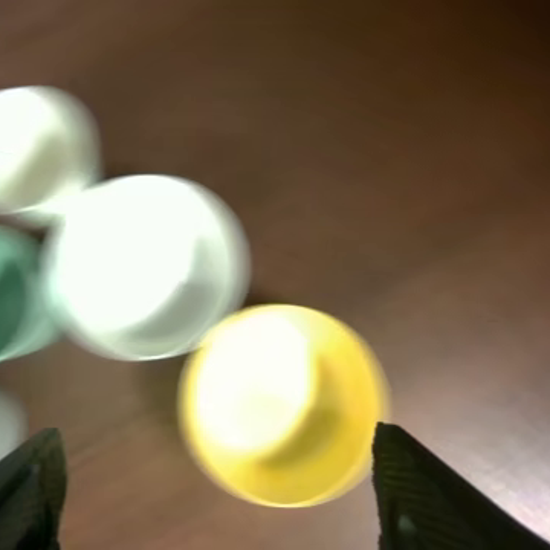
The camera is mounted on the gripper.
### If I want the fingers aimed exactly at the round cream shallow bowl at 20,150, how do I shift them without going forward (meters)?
Left 0.124 metres; up 0.010 metres

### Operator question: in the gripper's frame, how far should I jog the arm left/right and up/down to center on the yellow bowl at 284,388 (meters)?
Right 0.052 metres; down 0.146 metres

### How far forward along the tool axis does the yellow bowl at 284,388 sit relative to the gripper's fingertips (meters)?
About 0.210 metres

